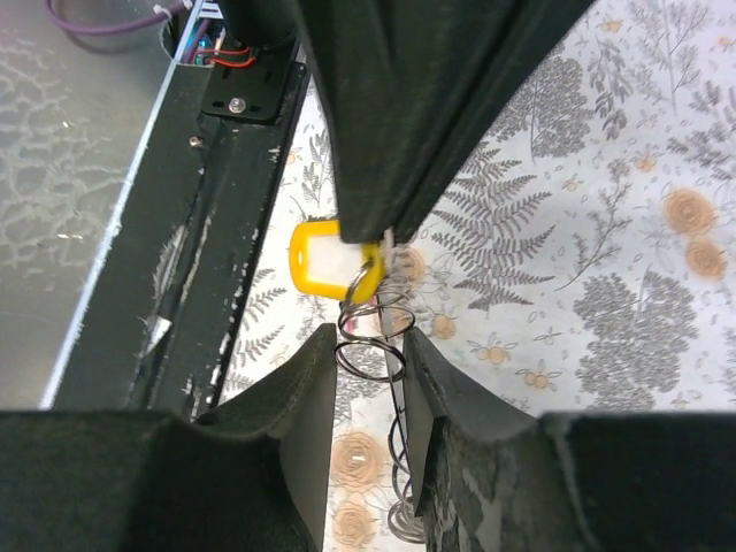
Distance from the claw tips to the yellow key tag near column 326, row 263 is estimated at 0.037 meters.
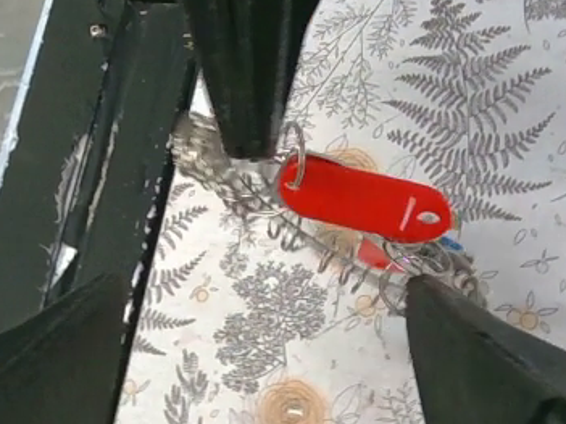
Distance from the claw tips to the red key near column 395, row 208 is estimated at 0.049 meters.
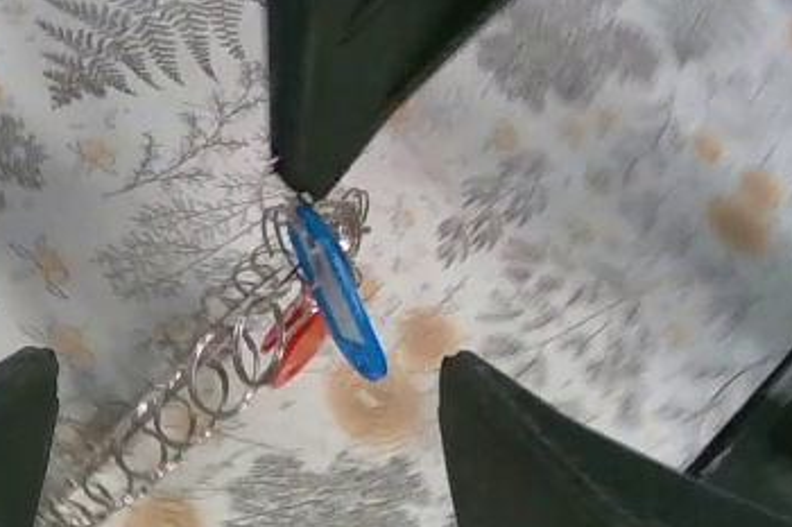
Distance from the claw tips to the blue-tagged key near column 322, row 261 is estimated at 0.067 meters.
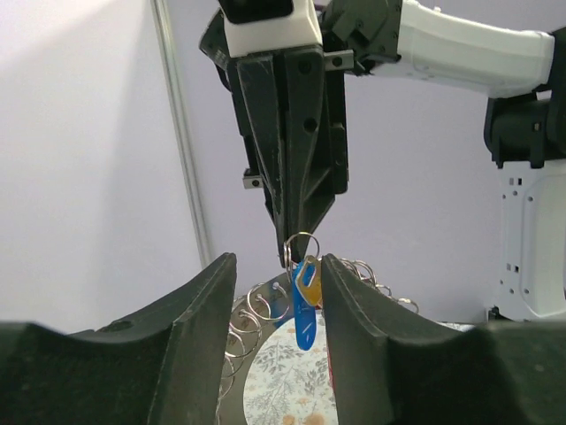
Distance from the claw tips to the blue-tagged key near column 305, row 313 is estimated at 0.042 meters.
